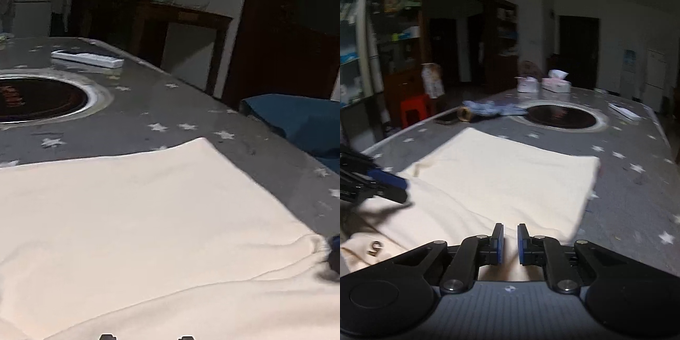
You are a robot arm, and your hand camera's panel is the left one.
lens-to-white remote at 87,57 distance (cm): 77
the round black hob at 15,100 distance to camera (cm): 52
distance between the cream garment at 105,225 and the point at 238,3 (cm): 262
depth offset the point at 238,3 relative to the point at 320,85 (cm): 35
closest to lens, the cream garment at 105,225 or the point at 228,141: cream garment at 105,225
